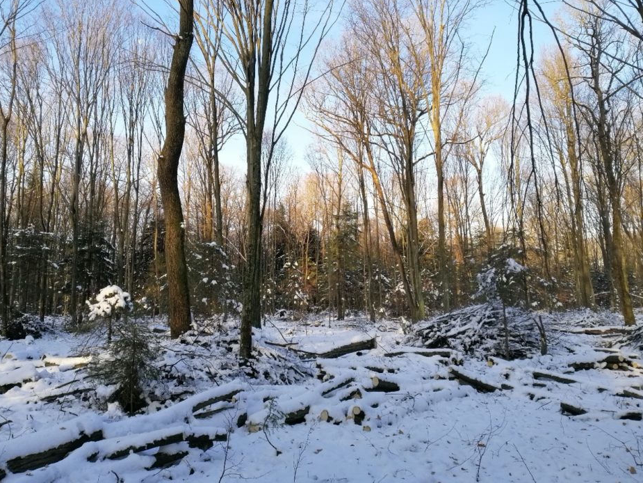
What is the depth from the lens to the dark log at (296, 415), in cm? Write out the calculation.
Edges: (284, 421), (308, 412)
Real size across the line of sight ≈ 27.5 cm
Apparent size = √((308 − 284)² + (421 − 412)²) = 26 px
Focal length ≈ 420 px
Distance = focal length × real size / apparent size = 420 × 27.5 / 26 = 444.2 cm
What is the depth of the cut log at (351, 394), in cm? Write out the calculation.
Edges: (340, 398), (362, 394)
Real size across the line of sight ≈ 26.8 cm
Apparent size = √((362 − 340)² + (398 − 394)²) = 22 px
Distance = focal length × real size / apparent size = 420 × 26.8 / 22 = 511.6 cm
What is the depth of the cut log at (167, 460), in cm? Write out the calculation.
Edges: (154, 456), (188, 452)
Real size across the line of sight ≈ 27.1 cm
Apparent size = √((188 − 154)² + (456 − 452)²) = 34 px
Distance = focal length × real size / apparent size = 420 × 27.1 / 34 = 334.8 cm
